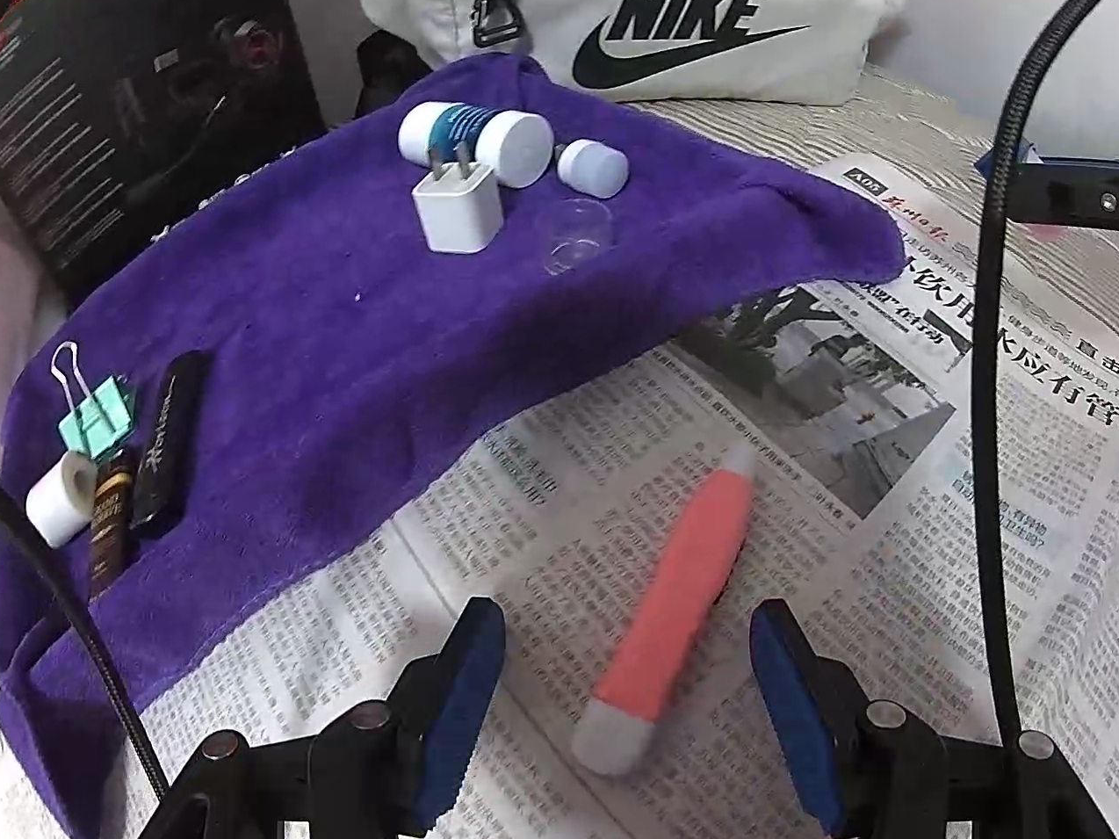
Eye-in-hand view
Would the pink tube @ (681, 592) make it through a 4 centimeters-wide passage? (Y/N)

Y

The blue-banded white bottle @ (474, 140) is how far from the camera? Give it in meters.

About 0.194 meters from the camera.

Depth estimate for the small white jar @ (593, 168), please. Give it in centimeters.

The small white jar @ (593, 168) sits about 19.6 centimeters away.

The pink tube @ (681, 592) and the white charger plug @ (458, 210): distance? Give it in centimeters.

Just about 15.5 centimeters.

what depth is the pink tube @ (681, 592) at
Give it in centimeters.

11.8 centimeters.

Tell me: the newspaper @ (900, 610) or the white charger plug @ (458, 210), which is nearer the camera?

The newspaper is nearer.

